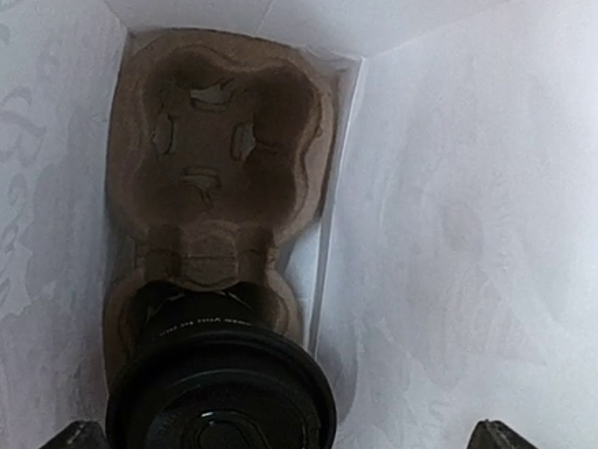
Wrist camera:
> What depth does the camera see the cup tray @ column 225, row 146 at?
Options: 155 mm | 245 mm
245 mm
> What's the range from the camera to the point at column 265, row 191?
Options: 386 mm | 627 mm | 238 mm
238 mm
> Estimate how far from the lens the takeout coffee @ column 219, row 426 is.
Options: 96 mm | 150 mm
150 mm
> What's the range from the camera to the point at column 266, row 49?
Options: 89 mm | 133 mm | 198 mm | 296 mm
198 mm
